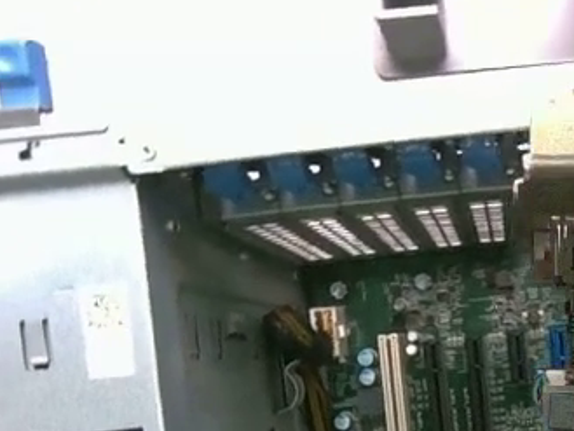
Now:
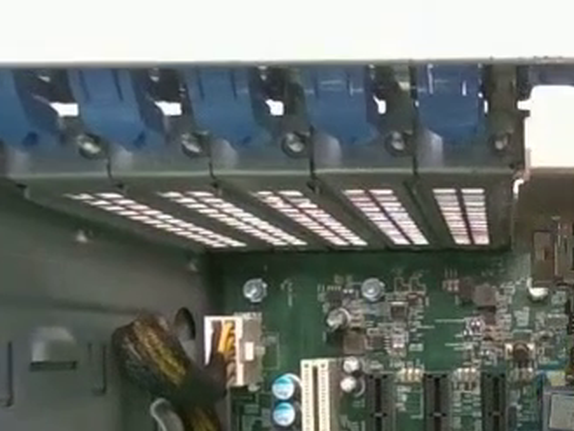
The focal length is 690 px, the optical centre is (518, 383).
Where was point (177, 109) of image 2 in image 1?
[317, 168]
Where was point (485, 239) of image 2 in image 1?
[502, 237]
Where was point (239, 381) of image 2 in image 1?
[336, 353]
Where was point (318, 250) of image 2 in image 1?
[382, 257]
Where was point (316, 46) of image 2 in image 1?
[415, 132]
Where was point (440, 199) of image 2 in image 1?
[473, 212]
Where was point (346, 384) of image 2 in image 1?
[410, 350]
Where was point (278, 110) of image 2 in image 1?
[377, 164]
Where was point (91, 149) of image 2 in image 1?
[269, 197]
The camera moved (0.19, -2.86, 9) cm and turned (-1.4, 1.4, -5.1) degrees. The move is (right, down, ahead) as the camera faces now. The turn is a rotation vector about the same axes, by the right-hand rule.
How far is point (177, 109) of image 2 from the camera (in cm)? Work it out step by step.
Same point in image 1: (317, 168)
Lens distortion: small
Corrected for the turn = (317, 168) rotated by (1.4, -1.4, 5.1) degrees = (318, 130)
Shift in x = 318 - 177 = 141 px
Pixels from centre = 318 - 518 = -200 px
Depth = (focal length * move right - pixels from centre * move ahead) / shift = (690 * 0.19 - (-200) * 9) / 141 = (131.1 - (-1800)) / 141 = 1931.1 / 141 = 13.7 cm
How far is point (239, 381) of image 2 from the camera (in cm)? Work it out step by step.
Same point in image 1: (336, 353)
Lens distortion: small
Corrected for the turn = (336, 353) rotated by (1.4, -1.4, 5.1) degrees = (322, 319)
Shift in x = 322 - 239 = 83 px
Pixels from centre = 322 - 518 = -196 px
Depth = (focal length * move right - pixels from centre * move ahead) / shift = (690 * 0.19 - (-196) * 9) / 83 = (131.1 - (-1764)) / 83 = 1895.1 / 83 = 22.8 cm
